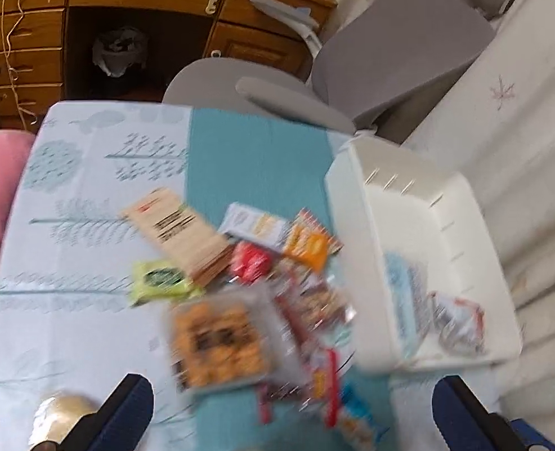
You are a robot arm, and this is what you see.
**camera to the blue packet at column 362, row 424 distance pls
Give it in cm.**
It's roughly 30.7 centimeters from the lens.

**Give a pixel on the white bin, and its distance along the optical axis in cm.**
column 460, row 216, 53.4 centimeters

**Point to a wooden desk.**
column 111, row 13

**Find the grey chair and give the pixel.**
column 381, row 53

